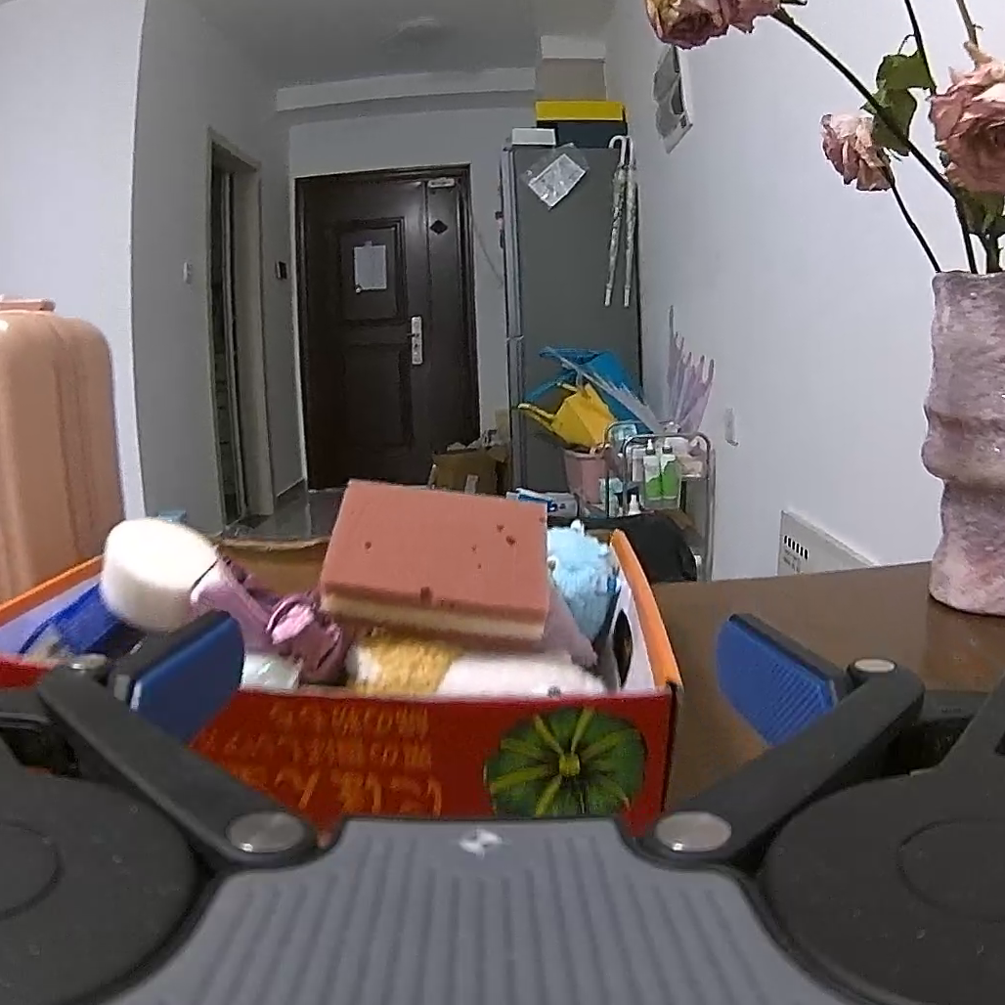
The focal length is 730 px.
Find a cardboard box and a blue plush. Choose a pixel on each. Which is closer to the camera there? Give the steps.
Cardboard box: at (331, 754), depth ≈ 24.9 cm
Blue plush: at (581, 564), depth ≈ 39.7 cm
Comparison: 24.9 < 39.7
Closer to the camera: cardboard box
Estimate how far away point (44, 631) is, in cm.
29.1
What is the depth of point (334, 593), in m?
0.305
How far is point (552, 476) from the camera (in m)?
3.045
